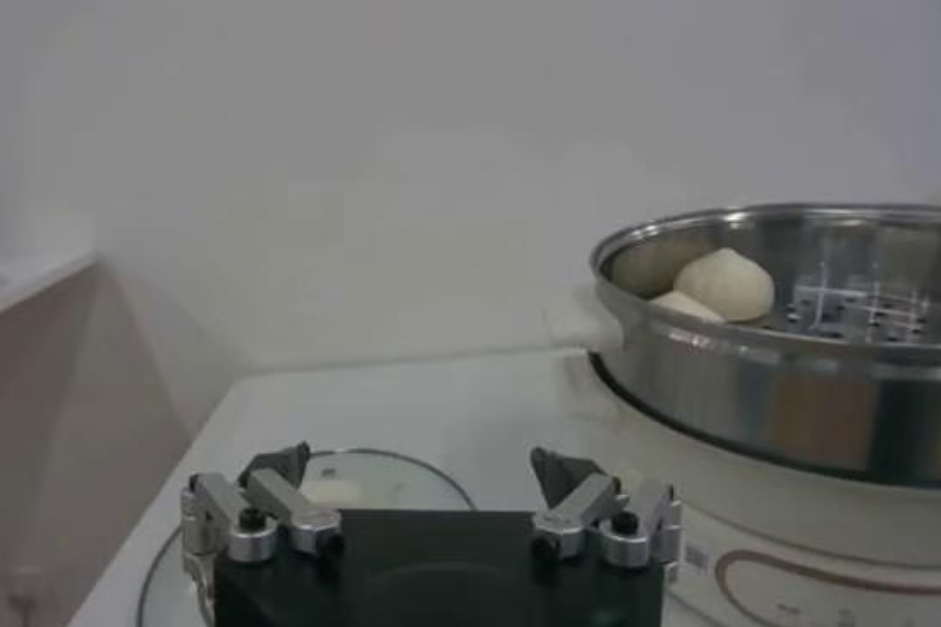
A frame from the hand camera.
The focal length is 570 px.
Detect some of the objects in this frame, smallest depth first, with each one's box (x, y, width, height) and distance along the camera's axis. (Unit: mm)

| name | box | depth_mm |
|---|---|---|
| white steamed bun | [651, 290, 72, 33] | 381 |
| white steamed bun | [673, 247, 101, 74] | 441 |

